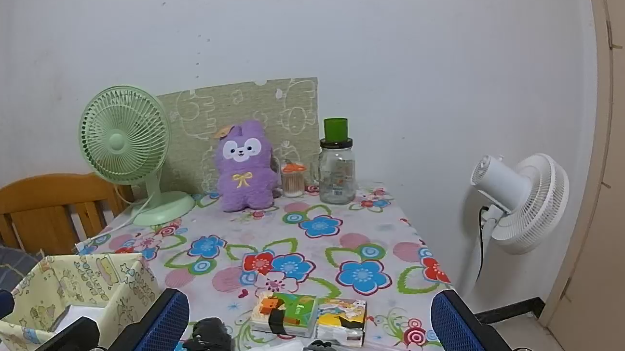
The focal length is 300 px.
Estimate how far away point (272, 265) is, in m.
0.47
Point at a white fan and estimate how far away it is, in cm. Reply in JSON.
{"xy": [529, 196], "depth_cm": 60.3}
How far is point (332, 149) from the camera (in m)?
0.62
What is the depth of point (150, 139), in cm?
52.9
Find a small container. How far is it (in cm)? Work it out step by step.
Location: (336, 157)
Edge pixels: (335, 118), (338, 203)
Size in the image = √((338 - 335)² + (203 - 118)²) = 85 px
Actual size ≈ 18.9 cm
Depth = focal length × actual size / size in the image = 300 × 18.9 / 85 = 66.7 cm
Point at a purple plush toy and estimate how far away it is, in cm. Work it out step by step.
Location: (243, 157)
Edge pixels: (217, 168), (270, 163)
Size in the image = √((270 - 217)² + (168 - 163)²) = 53 px
Actual size ≈ 12.7 cm
Depth = focal length × actual size / size in the image = 300 × 12.7 / 53 = 71.9 cm
